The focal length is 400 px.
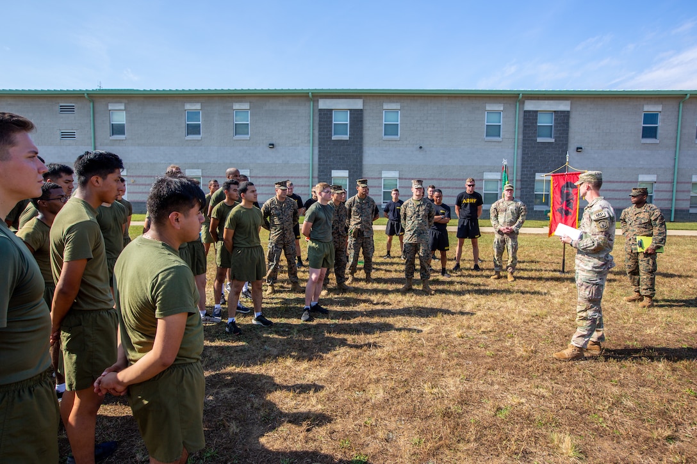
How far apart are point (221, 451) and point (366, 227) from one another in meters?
6.23

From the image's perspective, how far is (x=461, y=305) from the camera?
718 centimetres

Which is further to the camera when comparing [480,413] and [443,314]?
[443,314]

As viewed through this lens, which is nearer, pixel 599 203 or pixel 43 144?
pixel 599 203

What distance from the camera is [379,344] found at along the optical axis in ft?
17.8

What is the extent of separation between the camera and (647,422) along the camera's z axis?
3.62 meters

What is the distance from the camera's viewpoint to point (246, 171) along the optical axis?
76.3ft

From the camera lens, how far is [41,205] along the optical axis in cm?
346

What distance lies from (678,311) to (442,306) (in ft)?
13.0

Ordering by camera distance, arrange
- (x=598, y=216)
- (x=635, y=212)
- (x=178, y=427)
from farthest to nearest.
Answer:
(x=635, y=212) > (x=598, y=216) > (x=178, y=427)

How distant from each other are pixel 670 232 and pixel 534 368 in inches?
714

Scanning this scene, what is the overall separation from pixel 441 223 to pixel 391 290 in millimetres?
2155

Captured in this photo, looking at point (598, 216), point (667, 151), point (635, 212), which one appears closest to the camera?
point (598, 216)

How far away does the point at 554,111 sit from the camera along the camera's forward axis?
22703 mm

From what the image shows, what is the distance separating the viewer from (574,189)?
8.87m

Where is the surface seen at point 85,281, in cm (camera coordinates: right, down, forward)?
(-183, 35, 278)

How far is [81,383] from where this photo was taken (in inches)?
106

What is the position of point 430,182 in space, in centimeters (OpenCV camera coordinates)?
(468, -283, 2295)

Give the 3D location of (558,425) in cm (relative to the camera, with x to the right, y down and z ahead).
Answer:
(188, 174, 358)

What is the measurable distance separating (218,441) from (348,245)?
6.07 m

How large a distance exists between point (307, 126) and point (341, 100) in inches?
94.4

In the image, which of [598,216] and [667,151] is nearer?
[598,216]

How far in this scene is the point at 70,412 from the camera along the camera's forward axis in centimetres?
288
